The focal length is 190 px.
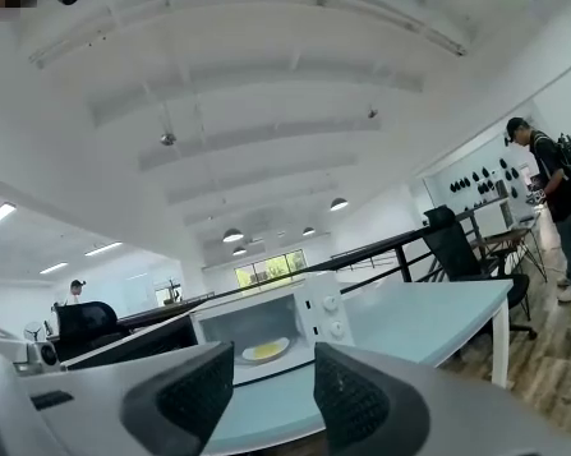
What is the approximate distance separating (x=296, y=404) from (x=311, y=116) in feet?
13.31

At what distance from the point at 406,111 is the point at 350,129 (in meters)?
1.38

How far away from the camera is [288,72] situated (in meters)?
2.45

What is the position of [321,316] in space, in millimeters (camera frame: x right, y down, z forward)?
(100, 238, 490)

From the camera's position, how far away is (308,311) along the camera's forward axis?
0.52m

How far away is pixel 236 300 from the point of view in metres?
0.49

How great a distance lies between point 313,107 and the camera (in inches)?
128.69

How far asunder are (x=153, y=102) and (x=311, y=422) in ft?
10.74

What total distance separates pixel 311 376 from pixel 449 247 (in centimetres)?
155.0

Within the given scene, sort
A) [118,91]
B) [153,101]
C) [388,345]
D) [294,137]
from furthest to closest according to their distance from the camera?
[294,137] > [153,101] > [118,91] > [388,345]

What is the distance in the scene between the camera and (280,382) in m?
0.42

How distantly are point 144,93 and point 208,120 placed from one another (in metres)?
1.06

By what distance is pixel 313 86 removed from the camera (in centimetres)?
279.2

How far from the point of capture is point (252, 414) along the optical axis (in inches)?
12.02

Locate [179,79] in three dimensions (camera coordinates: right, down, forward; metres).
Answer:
(-1.298, -1.932, 1.954)

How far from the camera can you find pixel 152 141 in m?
2.58

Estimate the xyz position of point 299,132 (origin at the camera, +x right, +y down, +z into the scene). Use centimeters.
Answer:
(30.1, -194.0, 374.3)

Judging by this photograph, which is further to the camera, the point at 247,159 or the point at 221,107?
the point at 247,159

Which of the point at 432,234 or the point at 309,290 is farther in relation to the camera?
the point at 432,234

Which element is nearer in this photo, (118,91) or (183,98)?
(118,91)

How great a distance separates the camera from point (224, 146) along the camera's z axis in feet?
11.28

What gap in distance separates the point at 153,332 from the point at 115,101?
9.937 ft

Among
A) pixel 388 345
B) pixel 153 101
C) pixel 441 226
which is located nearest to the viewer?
pixel 388 345
